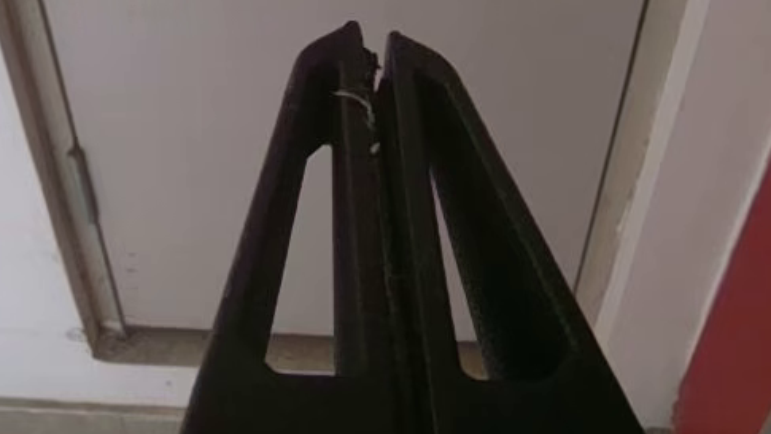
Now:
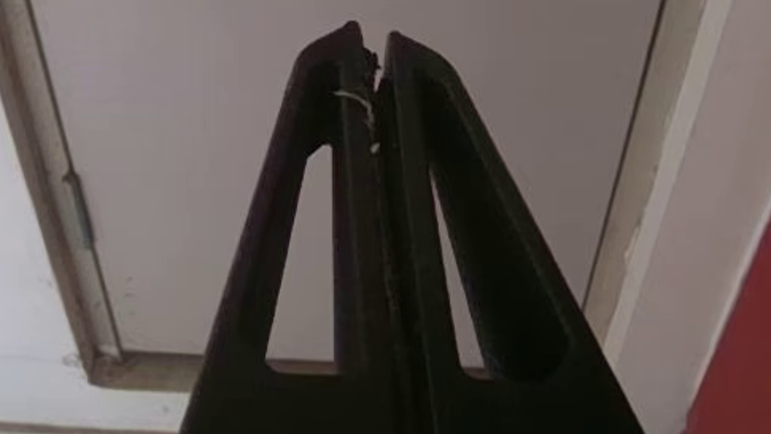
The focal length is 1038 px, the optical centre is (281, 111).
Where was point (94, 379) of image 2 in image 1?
[98, 353]
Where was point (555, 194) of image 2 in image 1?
[549, 168]
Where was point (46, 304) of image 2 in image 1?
[52, 278]
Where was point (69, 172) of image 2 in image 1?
[74, 146]
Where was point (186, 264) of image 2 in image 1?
[188, 239]
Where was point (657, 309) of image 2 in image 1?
[648, 281]
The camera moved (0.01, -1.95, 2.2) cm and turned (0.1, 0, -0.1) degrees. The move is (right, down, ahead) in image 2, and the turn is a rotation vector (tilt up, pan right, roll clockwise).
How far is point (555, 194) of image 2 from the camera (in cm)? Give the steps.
Match in image 1: (549, 168)
Lens distortion: small
With the camera's turn undone = (549, 168) rotated by (-0.1, 0, 0.1) degrees = (549, 170)
Disparity in y = 170 − 194 = -24 px
Pixels from centre = 170 − 111 = 59 px
Depth = (focal length × move down − pixels from centre × move ahead) ÷ disparity = (1038 × (-1.95) − 59 × 2.2) ÷ (-24) = (-2024.1 − 129.8) ÷ (-24) = -2153.9 ÷ (-24) = 89.7 cm
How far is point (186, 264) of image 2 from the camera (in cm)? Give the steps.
Match in image 1: (188, 239)
Lens distortion: small
With the camera's turn undone = (188, 239) rotated by (-0.1, 0, 0.1) degrees = (188, 241)
Disparity in y = 241 − 264 = -23 px
Pixels from centre = 241 − 111 = 130 px
Depth = (focal length × move down − pixels from centre × move ahead) ÷ disparity = (1038 × (-1.95) − 130 × 2.2) ÷ (-23) = (-2024.1 − 286) ÷ (-23) = -2310.1 ÷ (-23) = 100.4 cm
